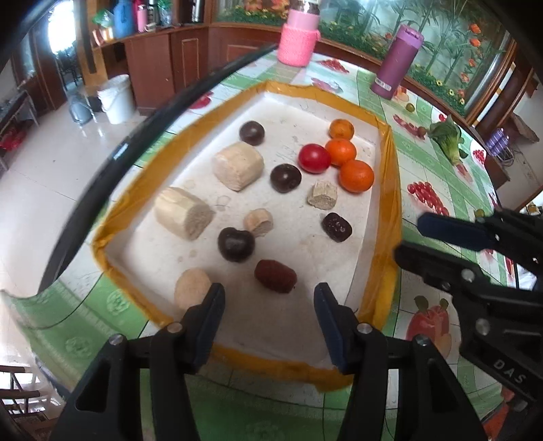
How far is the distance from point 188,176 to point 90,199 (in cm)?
10.7

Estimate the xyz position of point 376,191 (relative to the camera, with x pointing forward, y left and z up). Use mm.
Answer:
(198, -115, 45)

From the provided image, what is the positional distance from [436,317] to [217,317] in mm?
220

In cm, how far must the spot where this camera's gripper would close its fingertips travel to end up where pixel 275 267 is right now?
1.6

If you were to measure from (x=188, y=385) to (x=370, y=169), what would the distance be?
23.6 centimetres

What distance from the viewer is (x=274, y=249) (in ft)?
0.530

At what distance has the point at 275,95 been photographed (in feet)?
0.818

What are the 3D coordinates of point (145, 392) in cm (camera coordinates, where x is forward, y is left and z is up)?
(9.4, 8.6, -11.1)

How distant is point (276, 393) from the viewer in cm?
10.8

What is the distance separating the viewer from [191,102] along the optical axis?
0.232m

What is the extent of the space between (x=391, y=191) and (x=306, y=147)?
9.0 centimetres

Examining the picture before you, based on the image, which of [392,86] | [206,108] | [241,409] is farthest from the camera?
[392,86]

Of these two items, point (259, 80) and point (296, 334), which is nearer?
point (296, 334)

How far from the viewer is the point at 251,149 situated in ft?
0.536

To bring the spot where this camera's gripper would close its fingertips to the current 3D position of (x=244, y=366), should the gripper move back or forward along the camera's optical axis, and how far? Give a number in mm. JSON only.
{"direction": "back", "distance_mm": 42}

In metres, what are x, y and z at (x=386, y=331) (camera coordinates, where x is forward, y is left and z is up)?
(0.144, -0.101, -0.085)

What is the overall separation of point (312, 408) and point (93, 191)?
26.8cm

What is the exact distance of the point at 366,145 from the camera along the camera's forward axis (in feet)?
0.810

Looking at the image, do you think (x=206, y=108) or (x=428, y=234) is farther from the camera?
(x=206, y=108)

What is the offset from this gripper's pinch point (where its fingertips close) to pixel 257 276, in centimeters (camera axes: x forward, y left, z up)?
(0.9, 0.7, 0.5)

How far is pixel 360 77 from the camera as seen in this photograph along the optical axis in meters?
0.406

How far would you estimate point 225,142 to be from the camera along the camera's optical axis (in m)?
0.205

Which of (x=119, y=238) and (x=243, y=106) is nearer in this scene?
(x=119, y=238)

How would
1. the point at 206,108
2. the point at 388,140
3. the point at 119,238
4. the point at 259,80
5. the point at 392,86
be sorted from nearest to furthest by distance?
1. the point at 119,238
2. the point at 388,140
3. the point at 206,108
4. the point at 259,80
5. the point at 392,86

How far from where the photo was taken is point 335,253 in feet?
0.548

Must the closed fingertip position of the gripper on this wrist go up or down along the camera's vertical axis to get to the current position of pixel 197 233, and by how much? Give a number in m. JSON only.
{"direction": "up", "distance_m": 0.035}

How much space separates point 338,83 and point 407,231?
359 mm
